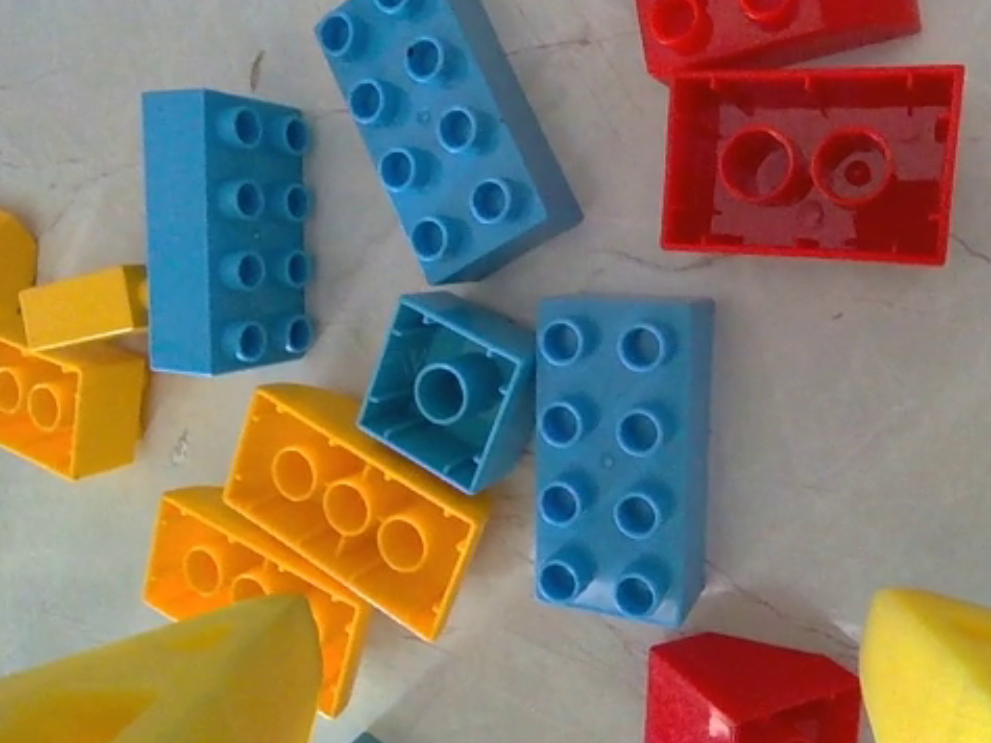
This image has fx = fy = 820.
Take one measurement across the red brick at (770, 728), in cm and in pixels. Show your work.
Real size ≈ 4.2 cm
Edges: (645, 728), (858, 728)
Apparent size = 858 - 645 = 213 px
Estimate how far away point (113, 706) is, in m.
0.069
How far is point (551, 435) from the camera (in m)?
0.160
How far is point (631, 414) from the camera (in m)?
0.153
